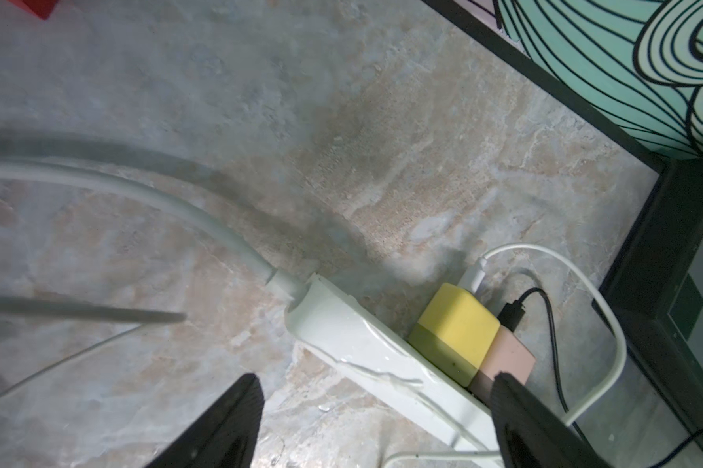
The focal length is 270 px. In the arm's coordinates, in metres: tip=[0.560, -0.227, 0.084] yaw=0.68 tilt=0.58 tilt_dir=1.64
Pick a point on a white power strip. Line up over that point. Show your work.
White power strip: at (340, 332)
Spot straight below the gripper: (352, 352)
Gap right in the picture ≈ -0.005 m
Gap up in the picture ≈ 0.009 m
Picture right, in the arm's axes = (cos(yaw), sin(yaw)) = (cos(0.68), sin(0.68)) = (0.778, 0.629)
Picture up, in the arm's axes = (-sin(yaw), cos(yaw)) = (-0.629, 0.778)
Move = gap right × picture right + gap up × picture up = -0.005 × (0.778, 0.629) + 0.009 × (-0.629, 0.778) = (-0.010, 0.004) m
Target = tip + move = (0.560, -0.227) + (-0.010, 0.004) = (0.550, -0.223) m
Distance to move = √((-0.010)² + 0.004²) = 0.011 m
Lined up already (within 0.02 m)? 0.011 < 0.02, so yes
